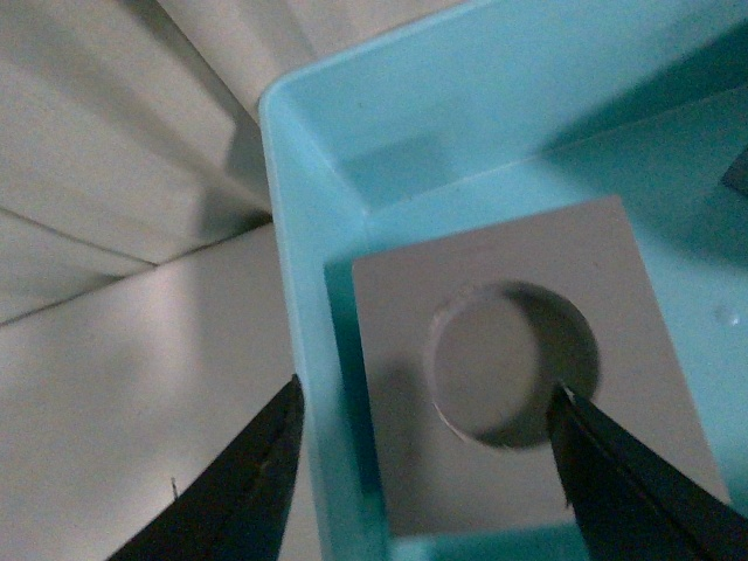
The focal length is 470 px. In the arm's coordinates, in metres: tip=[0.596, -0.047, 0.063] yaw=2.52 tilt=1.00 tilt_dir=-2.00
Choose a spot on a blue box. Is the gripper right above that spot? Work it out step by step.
Blue box: pixel (486, 113)
Where the gripper would land: (439, 417)
Gap right in the image ≈ 0.024 m
Gap up in the image ≈ 0.142 m
Image right, in the arm's axes = (cos(yaw), sin(yaw)) = (cos(2.52), sin(2.52)) = (-0.813, 0.582)
Image up, in the arm's axes = (-sin(yaw), cos(yaw)) = (-0.582, -0.813)
Move = gap right · image right + gap up · image up = 0.024 · (-0.813, 0.582) + 0.142 · (-0.582, -0.813) = (-0.102, -0.101) m
Target = tip + move = (0.596, -0.047) + (-0.102, -0.101) = (0.494, -0.148) m
Distance to move = √((-0.102)² + (-0.101)²) = 0.144 m
Lined up (within 0.02 m)? 0.144 ≥ 0.02, so no
